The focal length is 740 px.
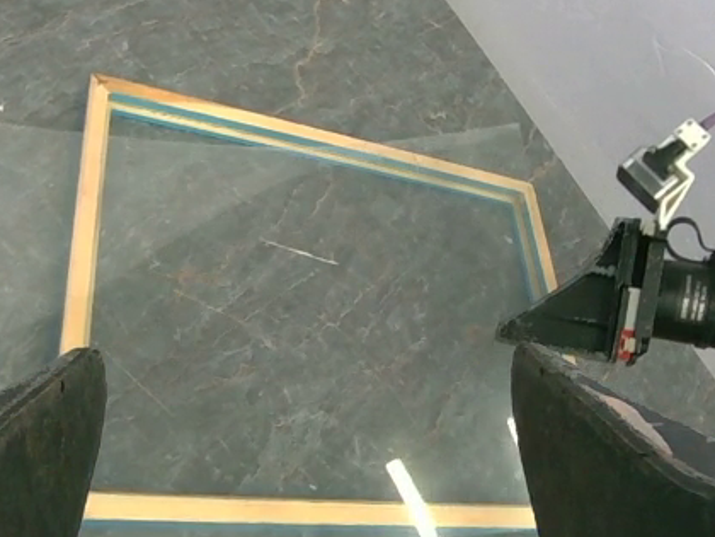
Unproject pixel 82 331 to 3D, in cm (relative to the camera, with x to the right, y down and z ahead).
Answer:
(-17.8, 4.1, 46.3)

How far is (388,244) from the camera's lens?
651 millimetres

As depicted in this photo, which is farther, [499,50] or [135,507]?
[499,50]

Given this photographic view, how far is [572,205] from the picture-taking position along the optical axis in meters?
0.800

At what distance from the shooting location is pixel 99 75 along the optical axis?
564 mm

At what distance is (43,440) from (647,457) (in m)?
0.086

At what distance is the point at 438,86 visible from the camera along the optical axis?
0.790 metres

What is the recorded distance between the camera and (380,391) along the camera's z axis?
22.58 inches

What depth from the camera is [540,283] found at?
0.701 m

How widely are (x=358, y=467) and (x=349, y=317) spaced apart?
4.74 inches

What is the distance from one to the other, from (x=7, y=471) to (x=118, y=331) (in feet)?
1.356

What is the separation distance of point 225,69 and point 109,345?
0.950ft

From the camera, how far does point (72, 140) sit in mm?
547

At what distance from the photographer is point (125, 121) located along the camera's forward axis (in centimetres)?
57.5

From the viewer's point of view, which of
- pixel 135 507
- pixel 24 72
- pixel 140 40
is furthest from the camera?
pixel 140 40

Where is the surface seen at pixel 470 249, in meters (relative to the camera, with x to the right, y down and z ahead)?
(0.104, -0.017, 0.697)

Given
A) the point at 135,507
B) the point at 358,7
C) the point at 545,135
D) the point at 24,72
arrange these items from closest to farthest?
1. the point at 135,507
2. the point at 24,72
3. the point at 358,7
4. the point at 545,135

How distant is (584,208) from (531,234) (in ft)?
0.393

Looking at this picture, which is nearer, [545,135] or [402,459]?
[402,459]

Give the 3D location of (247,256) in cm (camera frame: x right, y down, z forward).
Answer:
(-8.7, -0.9, 57.3)

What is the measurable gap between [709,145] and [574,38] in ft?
0.610

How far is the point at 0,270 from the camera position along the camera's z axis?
475 mm

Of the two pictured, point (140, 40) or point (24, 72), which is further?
point (140, 40)
